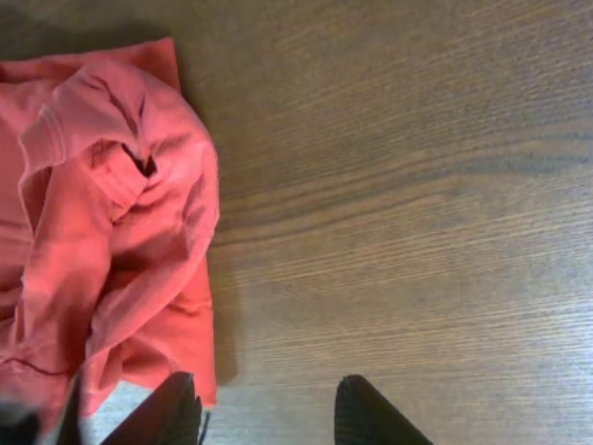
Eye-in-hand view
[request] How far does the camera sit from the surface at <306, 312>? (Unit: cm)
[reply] 29 cm
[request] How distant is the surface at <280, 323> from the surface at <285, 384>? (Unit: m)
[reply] 0.05 m
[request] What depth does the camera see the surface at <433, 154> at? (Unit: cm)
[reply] 24 cm
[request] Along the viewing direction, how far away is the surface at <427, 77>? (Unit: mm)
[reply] 234 mm
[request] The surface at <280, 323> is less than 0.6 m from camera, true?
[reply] yes
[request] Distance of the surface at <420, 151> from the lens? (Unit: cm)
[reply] 24 cm
